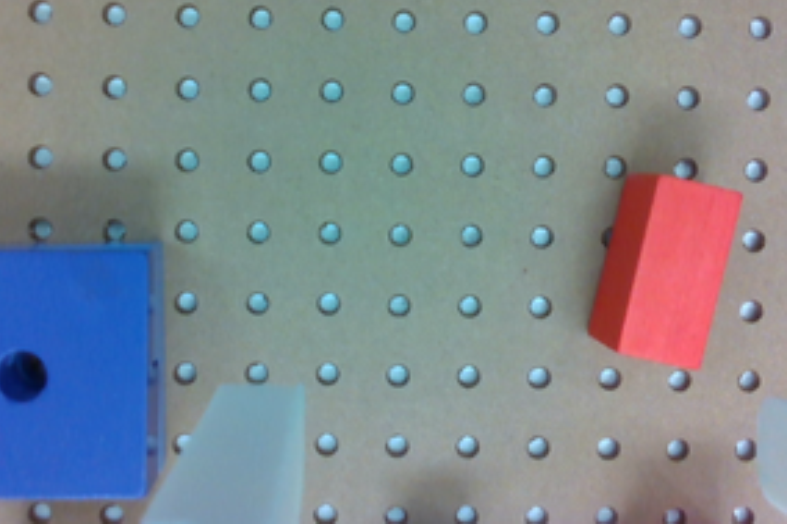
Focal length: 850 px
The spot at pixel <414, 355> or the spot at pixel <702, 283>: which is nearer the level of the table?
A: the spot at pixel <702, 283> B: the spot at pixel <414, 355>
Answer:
B: the spot at pixel <414, 355>
